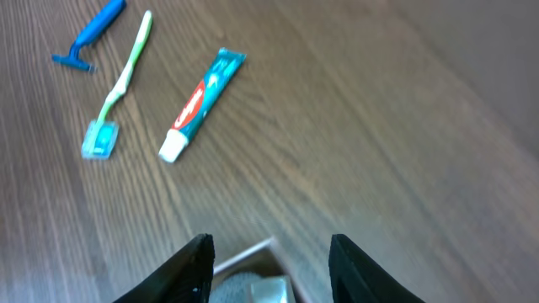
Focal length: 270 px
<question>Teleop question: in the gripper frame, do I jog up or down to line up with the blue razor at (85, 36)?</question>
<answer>Move up.</answer>
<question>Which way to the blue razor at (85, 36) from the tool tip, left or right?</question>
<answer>Pretty sure it's left.</answer>
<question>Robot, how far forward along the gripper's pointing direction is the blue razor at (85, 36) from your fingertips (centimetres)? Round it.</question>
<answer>About 24 centimetres along the axis.</answer>
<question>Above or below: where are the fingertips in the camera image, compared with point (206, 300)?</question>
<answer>In the camera image, the fingertips are above point (206, 300).</answer>
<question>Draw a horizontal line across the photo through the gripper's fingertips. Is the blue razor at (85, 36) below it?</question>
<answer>No.</answer>
